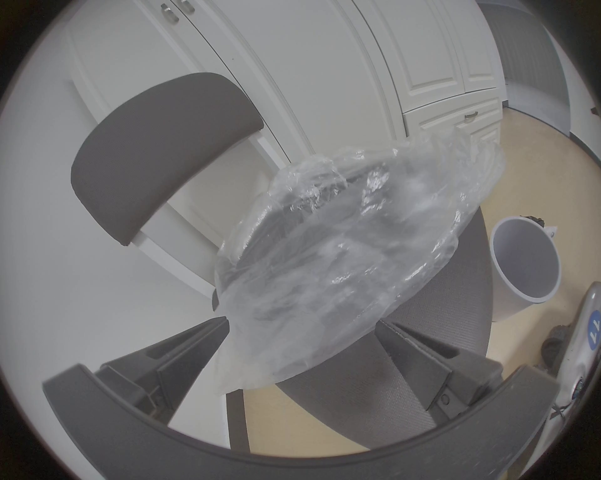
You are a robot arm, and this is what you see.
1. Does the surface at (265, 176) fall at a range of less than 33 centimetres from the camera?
No.
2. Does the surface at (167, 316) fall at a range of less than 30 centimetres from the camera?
No.
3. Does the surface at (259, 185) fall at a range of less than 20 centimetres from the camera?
No.
